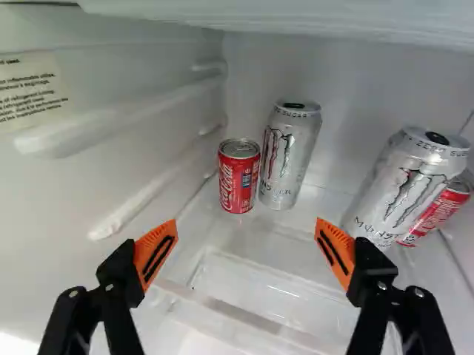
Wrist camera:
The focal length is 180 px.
In reality, the red can near column 238, row 177 is 52 millimeters wide.
In real life, the red can near column 238, row 177 is about 106 millimeters long.
Of the shelf near column 244, row 273 and the silver can near column 291, row 156, the more remote from the camera is the shelf.
